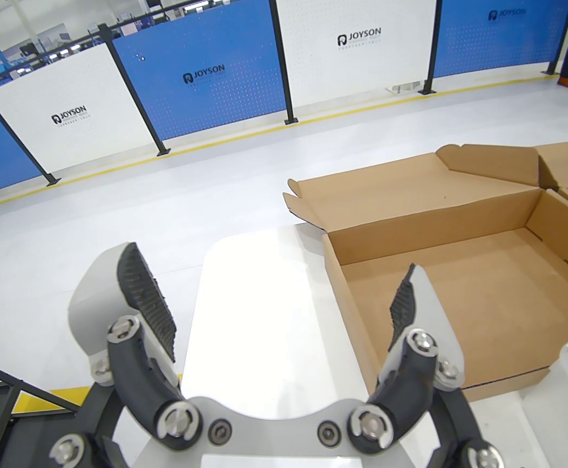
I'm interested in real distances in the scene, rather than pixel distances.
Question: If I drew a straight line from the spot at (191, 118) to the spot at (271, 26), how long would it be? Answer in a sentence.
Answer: I get 0.99 meters.

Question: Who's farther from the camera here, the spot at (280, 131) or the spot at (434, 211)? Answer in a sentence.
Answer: It would be the spot at (280, 131).

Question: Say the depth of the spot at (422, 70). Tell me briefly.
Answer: 2.45 meters.

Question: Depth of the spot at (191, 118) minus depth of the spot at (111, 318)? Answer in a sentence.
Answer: The spot at (191, 118) is farther by 2.31 meters.

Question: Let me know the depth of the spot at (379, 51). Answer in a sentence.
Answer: The camera is 2.30 meters from the spot at (379, 51).

